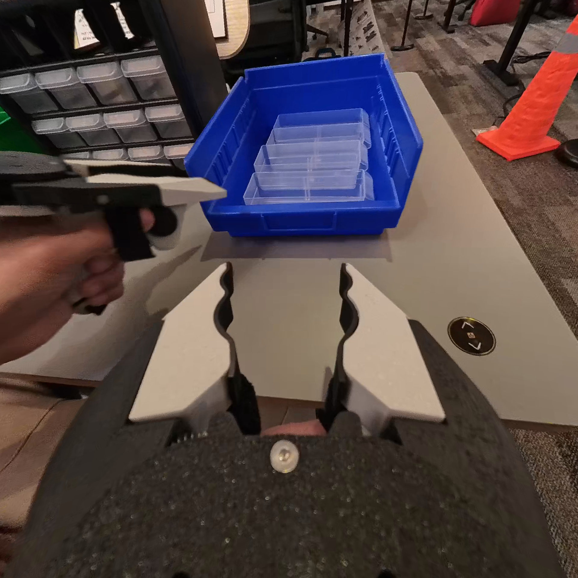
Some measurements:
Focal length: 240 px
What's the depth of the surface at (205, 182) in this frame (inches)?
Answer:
8.1 inches.
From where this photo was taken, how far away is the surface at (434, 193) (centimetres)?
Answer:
31.6 centimetres.
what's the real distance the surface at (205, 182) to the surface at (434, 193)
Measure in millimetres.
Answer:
285 millimetres.
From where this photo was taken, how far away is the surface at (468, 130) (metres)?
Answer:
1.594 metres.
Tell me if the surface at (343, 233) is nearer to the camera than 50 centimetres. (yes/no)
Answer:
Yes.
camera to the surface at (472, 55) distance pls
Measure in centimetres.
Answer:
237.6 centimetres.
